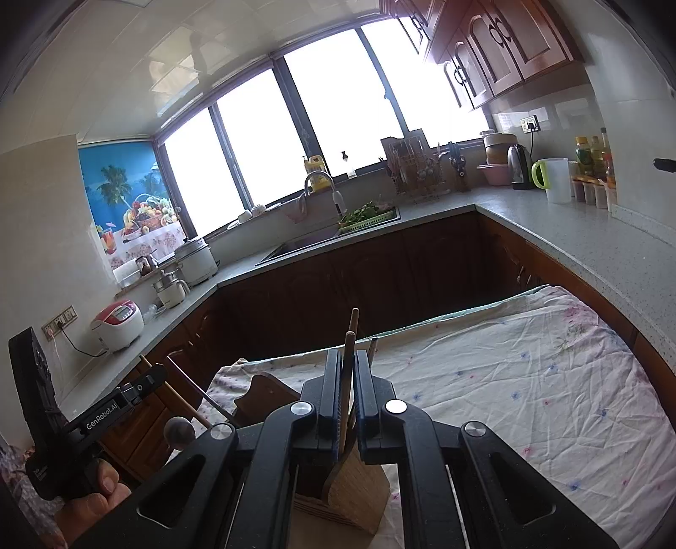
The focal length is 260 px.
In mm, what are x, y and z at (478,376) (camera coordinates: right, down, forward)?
(194, 123, 323)

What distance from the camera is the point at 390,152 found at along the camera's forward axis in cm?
133.6

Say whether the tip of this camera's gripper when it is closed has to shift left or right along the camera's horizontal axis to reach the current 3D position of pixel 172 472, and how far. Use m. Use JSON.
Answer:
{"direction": "left", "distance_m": 0.044}

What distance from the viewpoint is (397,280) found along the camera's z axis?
1218 millimetres

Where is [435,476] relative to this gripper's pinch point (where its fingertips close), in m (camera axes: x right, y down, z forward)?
(0.020, 0.007, -0.083)

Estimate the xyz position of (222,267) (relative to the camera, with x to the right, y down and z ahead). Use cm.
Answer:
(-93.2, -16.9, 184.1)

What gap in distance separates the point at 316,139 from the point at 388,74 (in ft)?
2.407

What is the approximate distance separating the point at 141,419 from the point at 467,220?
163.5 centimetres

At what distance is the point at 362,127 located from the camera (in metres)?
1.563

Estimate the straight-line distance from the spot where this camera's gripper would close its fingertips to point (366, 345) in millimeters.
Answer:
348

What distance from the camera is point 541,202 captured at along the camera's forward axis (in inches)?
28.26

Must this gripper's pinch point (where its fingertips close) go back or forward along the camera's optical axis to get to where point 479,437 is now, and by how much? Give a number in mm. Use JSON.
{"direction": "back", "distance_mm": 71}

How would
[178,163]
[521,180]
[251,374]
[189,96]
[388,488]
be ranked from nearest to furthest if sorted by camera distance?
[388,488] < [251,374] < [521,180] < [189,96] < [178,163]

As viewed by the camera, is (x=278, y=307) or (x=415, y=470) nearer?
(x=415, y=470)

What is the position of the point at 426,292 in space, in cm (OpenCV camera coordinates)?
(40.0, 1.2, 121.8)

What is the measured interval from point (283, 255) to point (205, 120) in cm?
156.5

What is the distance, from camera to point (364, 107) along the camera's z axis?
4.915 feet

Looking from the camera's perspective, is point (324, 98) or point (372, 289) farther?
point (324, 98)

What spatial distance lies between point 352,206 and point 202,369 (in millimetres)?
1297

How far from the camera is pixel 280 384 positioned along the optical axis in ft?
0.628

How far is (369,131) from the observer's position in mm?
1566

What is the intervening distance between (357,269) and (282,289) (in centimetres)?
41.3

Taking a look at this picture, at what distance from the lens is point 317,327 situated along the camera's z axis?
1.418m

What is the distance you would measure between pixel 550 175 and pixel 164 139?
2806mm

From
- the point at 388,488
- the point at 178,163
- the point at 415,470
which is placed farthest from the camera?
the point at 178,163

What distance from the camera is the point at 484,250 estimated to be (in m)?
1.036

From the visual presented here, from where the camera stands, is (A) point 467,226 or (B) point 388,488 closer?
(B) point 388,488
